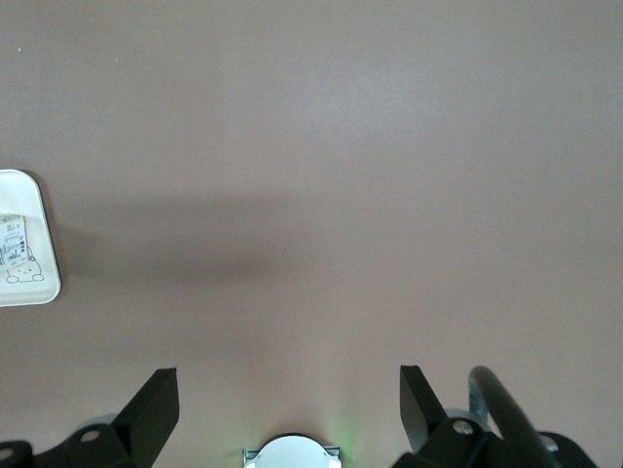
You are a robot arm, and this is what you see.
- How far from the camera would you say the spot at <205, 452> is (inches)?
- 28.5 inches.
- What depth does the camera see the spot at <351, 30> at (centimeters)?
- 55.0 centimeters.
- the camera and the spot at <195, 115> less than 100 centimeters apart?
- Yes.
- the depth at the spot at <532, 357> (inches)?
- 27.5 inches.
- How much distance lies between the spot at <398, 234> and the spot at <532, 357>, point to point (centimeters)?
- 36.0 centimeters.
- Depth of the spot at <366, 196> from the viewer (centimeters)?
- 61.2 centimeters.
